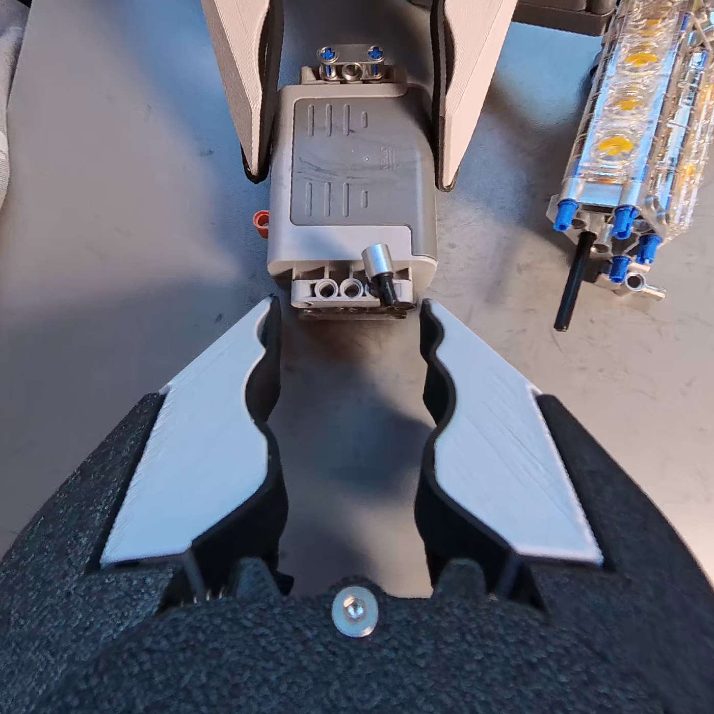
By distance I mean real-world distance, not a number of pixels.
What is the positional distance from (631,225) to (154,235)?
0.169 metres

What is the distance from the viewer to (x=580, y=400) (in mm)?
150

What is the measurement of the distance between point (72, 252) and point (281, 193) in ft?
0.314

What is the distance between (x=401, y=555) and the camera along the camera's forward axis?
0.469 feet

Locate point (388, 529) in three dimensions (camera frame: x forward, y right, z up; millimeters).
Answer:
(144, 11, -60)

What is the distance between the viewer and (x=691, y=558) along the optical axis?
0.206ft

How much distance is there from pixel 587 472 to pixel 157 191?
17.9 centimetres

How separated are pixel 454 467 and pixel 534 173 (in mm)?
142

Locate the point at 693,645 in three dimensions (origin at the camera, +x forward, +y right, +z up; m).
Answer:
(0.053, 0.043, -0.037)

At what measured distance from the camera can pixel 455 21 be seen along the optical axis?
0.378ft

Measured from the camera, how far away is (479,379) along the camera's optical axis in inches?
3.88

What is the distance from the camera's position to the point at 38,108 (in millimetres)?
175

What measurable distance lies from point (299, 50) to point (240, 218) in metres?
0.084

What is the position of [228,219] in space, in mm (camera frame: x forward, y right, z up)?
(165, -52, 56)

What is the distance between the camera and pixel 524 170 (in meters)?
0.167

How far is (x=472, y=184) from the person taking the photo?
0.545 ft

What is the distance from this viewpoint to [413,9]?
181 mm

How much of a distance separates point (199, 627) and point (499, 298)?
0.465ft
